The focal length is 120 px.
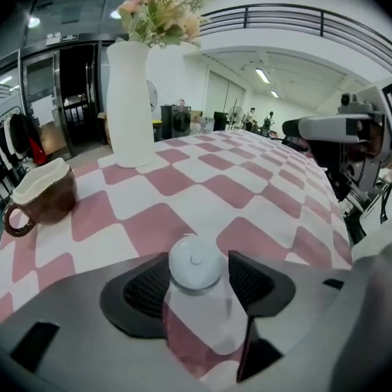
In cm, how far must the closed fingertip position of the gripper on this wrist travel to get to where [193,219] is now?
4.5

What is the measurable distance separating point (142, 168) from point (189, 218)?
0.520ft

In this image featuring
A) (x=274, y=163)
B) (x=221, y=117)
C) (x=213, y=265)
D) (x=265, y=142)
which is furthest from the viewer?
(x=221, y=117)

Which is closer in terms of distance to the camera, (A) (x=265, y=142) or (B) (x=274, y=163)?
(B) (x=274, y=163)

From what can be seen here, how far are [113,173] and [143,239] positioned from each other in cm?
17.0

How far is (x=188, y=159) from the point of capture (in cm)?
27.3

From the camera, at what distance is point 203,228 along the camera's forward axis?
13.8 centimetres

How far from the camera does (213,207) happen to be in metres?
0.164

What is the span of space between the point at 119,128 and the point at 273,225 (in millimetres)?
300

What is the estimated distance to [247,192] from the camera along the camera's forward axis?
197 millimetres

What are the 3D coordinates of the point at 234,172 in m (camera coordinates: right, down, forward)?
(0.086, -0.052, 0.246)

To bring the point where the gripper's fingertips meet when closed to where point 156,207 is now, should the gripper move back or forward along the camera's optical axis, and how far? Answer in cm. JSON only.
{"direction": "forward", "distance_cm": 4.5}

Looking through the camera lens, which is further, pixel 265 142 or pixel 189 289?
pixel 265 142

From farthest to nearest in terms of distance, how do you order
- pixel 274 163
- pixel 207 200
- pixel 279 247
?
pixel 274 163 → pixel 207 200 → pixel 279 247

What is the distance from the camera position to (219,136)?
48.4 centimetres

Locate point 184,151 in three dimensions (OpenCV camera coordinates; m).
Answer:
(-0.032, -0.127, 0.313)

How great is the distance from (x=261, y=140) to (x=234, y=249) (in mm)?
666

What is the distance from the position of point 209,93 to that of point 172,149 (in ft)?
14.422

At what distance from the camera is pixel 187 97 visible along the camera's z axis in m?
2.724

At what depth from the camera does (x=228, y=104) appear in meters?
3.988

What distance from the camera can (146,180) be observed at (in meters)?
0.198

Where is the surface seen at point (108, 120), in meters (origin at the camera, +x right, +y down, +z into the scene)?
(-0.157, -0.135, 0.156)

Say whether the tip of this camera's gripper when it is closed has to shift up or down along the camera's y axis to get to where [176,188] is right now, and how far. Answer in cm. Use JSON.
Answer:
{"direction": "up", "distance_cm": 6.6}

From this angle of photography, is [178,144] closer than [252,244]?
No

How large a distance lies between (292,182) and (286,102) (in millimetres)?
6364

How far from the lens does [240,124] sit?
15.436ft

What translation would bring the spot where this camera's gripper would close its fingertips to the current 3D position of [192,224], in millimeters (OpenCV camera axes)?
(-14, -18, 31)
